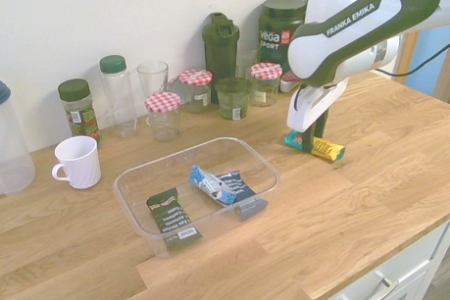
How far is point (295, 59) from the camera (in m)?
0.59
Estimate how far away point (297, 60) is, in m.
0.59
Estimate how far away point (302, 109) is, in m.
0.71
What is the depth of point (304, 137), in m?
0.82
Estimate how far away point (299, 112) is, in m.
0.71
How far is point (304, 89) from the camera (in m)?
0.71
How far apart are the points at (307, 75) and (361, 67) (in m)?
0.09
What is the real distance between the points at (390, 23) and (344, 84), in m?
0.38
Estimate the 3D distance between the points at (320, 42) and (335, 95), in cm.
28.0
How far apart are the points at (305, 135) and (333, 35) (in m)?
0.31
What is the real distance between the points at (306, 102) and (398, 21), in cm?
26.4
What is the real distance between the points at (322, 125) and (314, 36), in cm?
31.6
